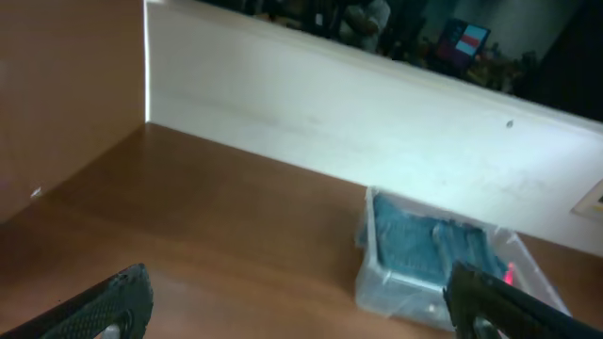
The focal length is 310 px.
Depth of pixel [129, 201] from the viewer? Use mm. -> 697 millimeters
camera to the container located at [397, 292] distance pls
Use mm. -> 557 millimeters
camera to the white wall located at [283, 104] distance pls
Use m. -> 0.905 meters
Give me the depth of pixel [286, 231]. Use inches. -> 29.6 inches
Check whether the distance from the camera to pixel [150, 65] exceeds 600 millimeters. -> yes
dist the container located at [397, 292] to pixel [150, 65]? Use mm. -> 882 millimeters
